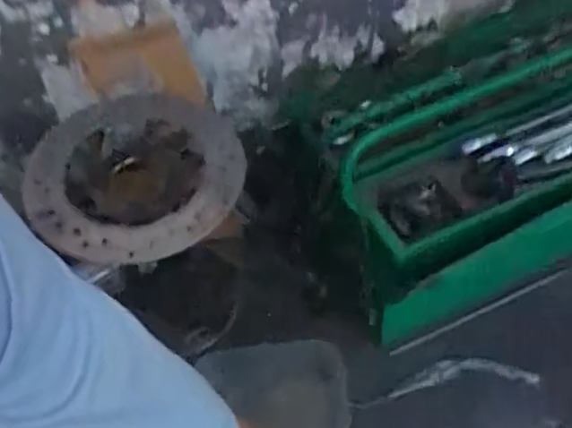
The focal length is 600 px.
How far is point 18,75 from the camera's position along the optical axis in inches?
28.69

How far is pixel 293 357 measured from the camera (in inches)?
27.91

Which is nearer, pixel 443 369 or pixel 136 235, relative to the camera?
pixel 136 235

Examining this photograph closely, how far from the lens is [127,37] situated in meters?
0.725

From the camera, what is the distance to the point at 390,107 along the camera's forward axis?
23.41 inches

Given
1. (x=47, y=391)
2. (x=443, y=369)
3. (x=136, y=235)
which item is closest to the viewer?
(x=47, y=391)

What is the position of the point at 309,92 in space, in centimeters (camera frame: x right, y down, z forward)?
(3.4, -17.5, 86.2)

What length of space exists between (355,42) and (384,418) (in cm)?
50.3

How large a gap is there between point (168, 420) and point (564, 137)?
544 mm

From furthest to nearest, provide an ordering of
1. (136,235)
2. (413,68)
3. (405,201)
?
1. (413,68)
2. (405,201)
3. (136,235)

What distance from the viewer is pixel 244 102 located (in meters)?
0.899

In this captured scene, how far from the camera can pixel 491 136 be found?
2.070 feet

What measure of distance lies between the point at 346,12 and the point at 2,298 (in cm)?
65.9

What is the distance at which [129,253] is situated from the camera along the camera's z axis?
20.88 inches

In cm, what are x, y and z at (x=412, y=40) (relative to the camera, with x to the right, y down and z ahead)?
(19.9, -27.3, 94.0)

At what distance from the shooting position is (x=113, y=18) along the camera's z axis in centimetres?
71.1

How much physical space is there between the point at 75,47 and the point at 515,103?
52.2cm

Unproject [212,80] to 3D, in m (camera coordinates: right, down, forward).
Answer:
(-0.103, -0.190, 0.846)

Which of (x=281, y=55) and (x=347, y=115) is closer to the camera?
(x=347, y=115)

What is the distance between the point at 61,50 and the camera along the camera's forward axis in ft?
2.379

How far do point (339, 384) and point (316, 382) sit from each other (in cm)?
2.7

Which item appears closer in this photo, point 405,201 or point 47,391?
point 47,391

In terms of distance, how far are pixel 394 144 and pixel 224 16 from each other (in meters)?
0.308
